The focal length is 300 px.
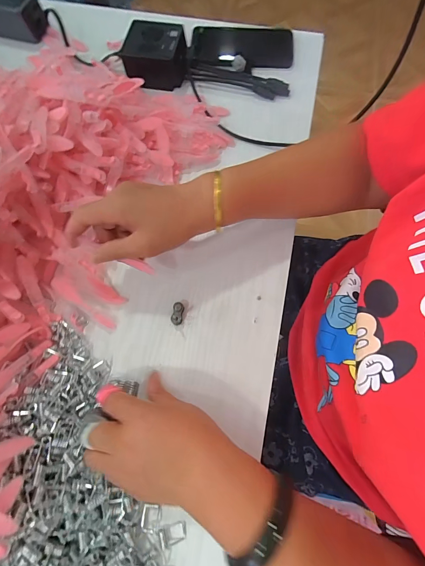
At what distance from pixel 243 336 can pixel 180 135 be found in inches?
10.41

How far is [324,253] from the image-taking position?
50.7cm

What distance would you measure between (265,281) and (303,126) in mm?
258

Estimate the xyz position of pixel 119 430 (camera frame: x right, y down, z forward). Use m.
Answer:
(-0.073, 0.117, 0.249)

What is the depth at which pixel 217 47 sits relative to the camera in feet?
1.56

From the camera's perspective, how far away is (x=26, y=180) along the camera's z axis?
0.31m

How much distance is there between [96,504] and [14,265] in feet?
0.81

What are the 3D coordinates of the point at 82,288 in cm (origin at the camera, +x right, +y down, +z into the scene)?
(-14.1, 0.5, 34.3)

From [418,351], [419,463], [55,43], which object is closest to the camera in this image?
[419,463]

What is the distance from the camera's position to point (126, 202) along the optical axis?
260 mm

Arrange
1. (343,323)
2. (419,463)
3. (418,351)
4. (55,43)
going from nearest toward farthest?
(419,463) → (418,351) → (343,323) → (55,43)

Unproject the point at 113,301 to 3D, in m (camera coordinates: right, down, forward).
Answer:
(-0.109, 0.020, 0.346)

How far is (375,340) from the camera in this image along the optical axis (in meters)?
0.25

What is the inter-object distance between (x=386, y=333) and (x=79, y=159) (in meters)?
0.36

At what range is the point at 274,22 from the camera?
2.03 m

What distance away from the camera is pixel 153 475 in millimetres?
236

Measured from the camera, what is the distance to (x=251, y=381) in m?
0.31

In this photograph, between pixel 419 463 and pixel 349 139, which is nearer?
pixel 419 463

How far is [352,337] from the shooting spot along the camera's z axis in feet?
1.05

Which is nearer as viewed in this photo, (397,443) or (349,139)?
(397,443)

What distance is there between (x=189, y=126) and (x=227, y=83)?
0.12 m

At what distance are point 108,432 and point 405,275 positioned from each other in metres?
0.27

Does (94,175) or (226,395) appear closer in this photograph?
(226,395)
